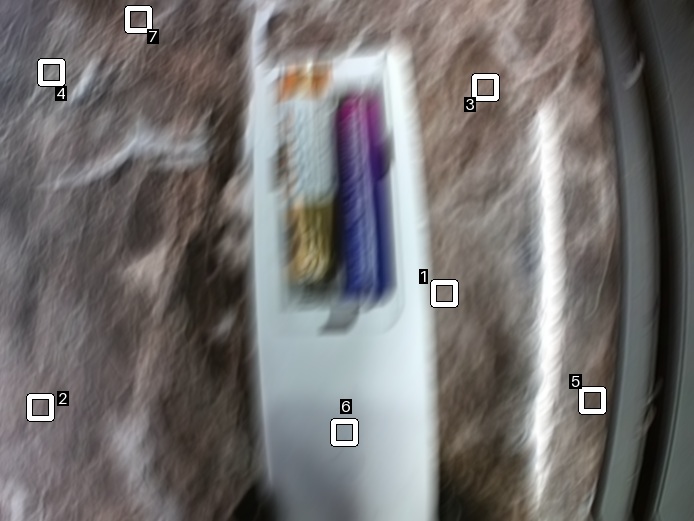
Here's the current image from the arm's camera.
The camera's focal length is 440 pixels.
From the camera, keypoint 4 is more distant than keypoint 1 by 3.6 centimetres.
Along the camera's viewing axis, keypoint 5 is 9.1 centimetres out.
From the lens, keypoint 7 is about 13.0 centimetres away.
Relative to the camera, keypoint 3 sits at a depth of 10.5 centimetres.
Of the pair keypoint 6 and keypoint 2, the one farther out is keypoint 2.
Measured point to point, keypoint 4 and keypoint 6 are 16.9 centimetres apart.
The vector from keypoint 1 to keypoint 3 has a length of 5.5 centimetres.
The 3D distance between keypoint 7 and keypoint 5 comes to 18.5 centimetres.
